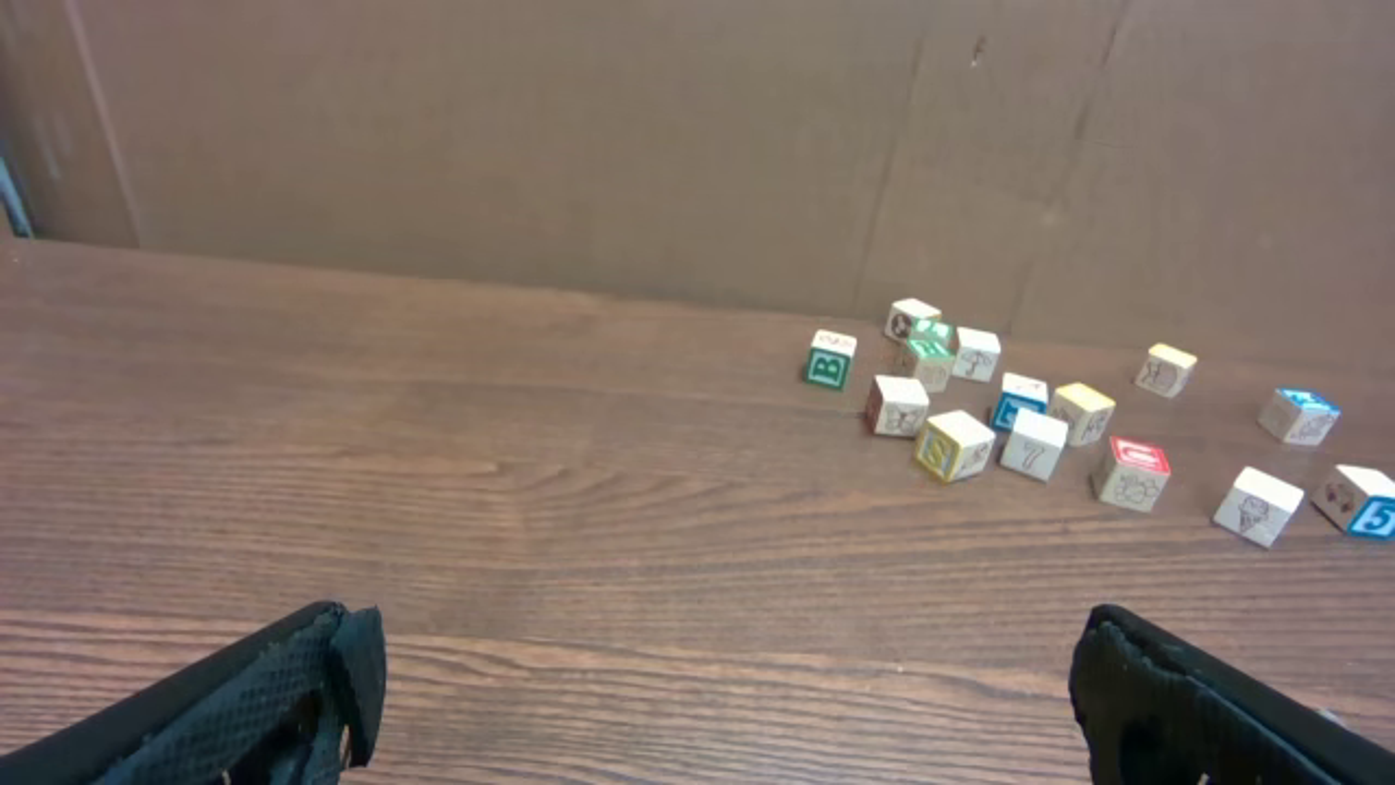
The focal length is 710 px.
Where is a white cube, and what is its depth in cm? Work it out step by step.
Pixel: (1260, 502)
Edge pixels: (1243, 537), (1272, 478)
Size in the image = √((1272 - 1243)² + (537 - 478)²) = 66 px
True size ≈ 3.8 cm
Distance = focal length × true size / size in the image = 710 × 3.8 / 66 = 40.9 cm
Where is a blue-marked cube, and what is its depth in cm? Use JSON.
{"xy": [1025, 391], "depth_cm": 48.3}
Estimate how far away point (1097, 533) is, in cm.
40.4
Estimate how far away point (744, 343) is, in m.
0.569
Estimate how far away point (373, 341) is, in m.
0.503
